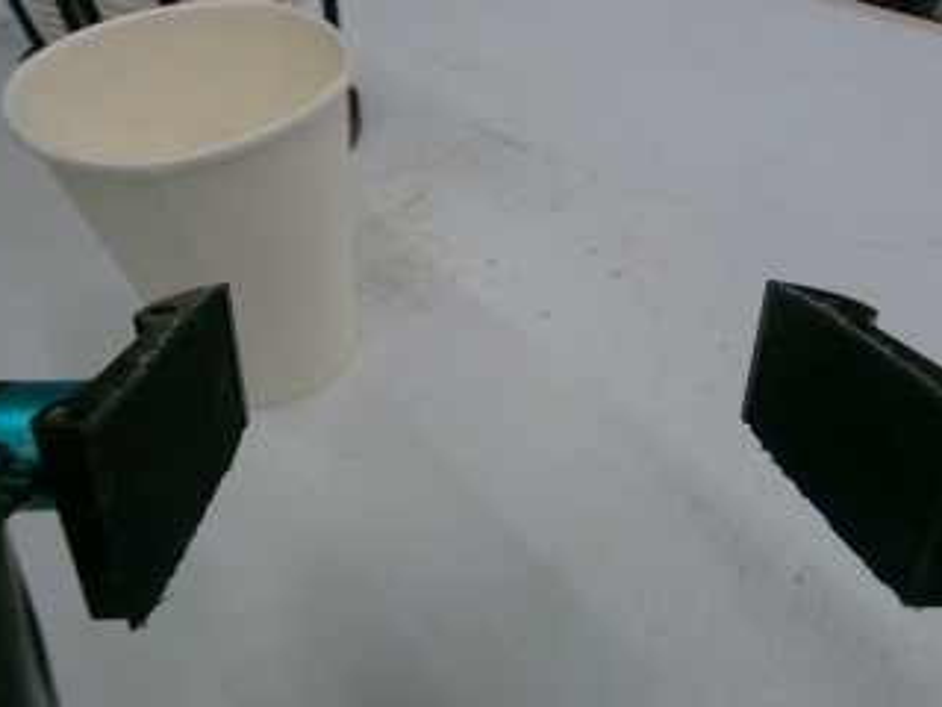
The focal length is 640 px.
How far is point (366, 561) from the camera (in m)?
0.16
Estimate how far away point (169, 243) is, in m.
0.13
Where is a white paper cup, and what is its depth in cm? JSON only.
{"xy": [178, 110], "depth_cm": 17.3}
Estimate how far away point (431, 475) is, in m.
0.17
